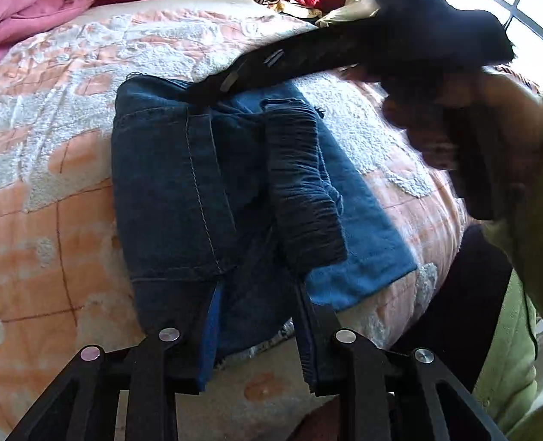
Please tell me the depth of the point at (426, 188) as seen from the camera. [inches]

Roughly 10.9 in.

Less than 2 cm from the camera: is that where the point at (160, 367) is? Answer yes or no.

no

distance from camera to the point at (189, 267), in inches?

Depth: 4.4 in.

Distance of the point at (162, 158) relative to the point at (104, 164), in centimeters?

Roughly 7.6 cm in a straight line.

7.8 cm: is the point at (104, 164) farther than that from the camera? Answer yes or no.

yes

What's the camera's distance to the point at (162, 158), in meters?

Approximately 0.128 m.

